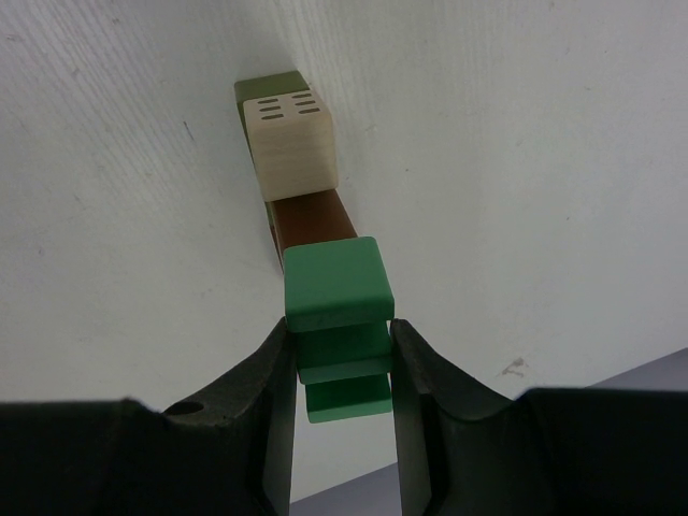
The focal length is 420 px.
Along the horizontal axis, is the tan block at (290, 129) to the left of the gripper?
Yes.
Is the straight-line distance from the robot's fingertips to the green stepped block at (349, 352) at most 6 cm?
Yes.
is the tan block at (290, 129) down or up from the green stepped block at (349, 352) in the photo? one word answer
Up.
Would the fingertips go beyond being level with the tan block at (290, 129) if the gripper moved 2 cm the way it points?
No.
